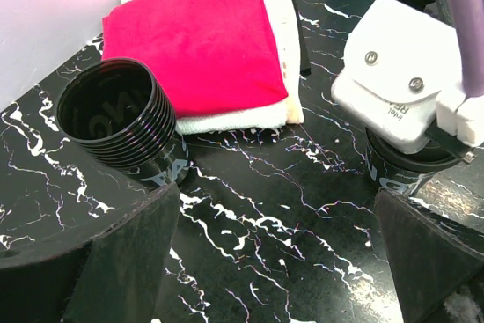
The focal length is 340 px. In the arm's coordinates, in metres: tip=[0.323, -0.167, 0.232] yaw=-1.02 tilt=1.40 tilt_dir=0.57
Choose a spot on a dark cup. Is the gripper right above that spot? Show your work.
Dark cup: pixel (114, 110)
Where the gripper would land: (301, 286)
Offset right in the image ~ -0.183 m
Offset up in the image ~ 0.153 m
Image right, in the arm's axes = (cos(yaw), sin(yaw)) = (cos(-1.02), sin(-1.02)) = (0.523, -0.852)
Image up, in the arm's axes = (-sin(yaw), cos(yaw)) = (0.852, 0.523)
Move = offset right * image right + offset up * image up = -0.183 * (0.523, -0.852) + 0.153 * (0.852, 0.523) = (0.035, 0.236) m
Target = tip + move = (0.323, -0.167) + (0.035, 0.236) = (0.358, 0.069) m
Distance to move = sqrt(0.035**2 + 0.236**2) = 0.239 m
Lined up (within 0.02 m)? 0.239 >= 0.02, so no
